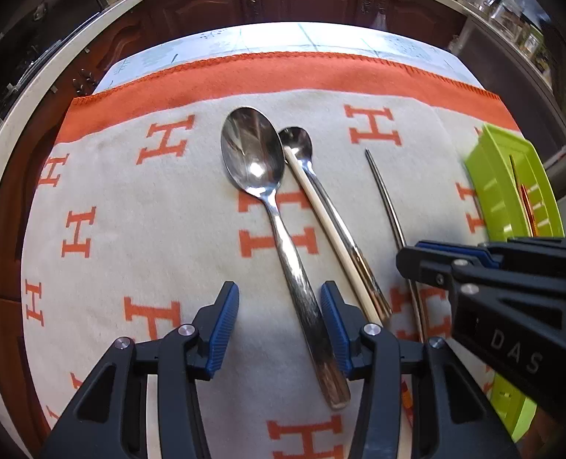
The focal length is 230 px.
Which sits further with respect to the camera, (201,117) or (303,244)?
(201,117)

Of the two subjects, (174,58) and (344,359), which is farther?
(174,58)

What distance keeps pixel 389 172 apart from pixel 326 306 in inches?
3.99

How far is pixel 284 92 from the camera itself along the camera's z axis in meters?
0.166

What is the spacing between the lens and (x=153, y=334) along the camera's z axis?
11.1 centimetres

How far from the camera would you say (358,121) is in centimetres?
15.6

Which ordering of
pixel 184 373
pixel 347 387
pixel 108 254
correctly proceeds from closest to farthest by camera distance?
pixel 184 373 < pixel 347 387 < pixel 108 254

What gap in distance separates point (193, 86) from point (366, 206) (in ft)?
0.615

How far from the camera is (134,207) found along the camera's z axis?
0.136 metres

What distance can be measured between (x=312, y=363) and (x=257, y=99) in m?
0.192

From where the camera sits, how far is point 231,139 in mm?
128

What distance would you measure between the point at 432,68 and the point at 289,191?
298mm

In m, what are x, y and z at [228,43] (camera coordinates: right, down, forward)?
(-0.069, -0.239, 0.212)

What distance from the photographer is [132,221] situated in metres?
0.132

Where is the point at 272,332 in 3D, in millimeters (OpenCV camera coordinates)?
(-5, 56, 113)

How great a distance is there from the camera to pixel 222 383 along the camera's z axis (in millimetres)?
103

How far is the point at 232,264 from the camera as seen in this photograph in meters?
0.124

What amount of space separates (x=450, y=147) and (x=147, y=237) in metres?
0.251

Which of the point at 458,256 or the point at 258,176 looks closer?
the point at 458,256

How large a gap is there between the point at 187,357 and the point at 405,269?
0.113 meters

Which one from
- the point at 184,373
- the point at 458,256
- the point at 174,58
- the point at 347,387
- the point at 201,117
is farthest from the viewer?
the point at 174,58

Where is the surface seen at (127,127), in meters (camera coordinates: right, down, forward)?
(-0.146, -0.095, 0.160)

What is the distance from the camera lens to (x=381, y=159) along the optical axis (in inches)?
5.72
